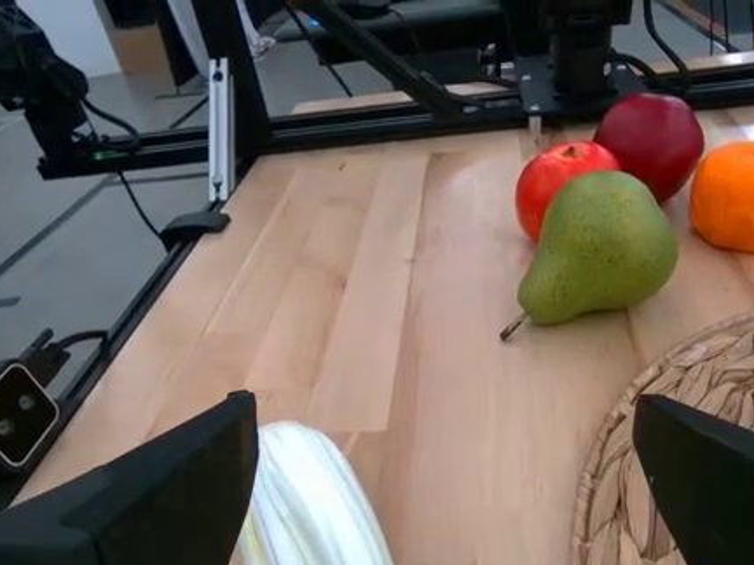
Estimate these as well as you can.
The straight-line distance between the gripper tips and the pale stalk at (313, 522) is 12 cm.
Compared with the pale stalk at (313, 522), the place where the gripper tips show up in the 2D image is higher.
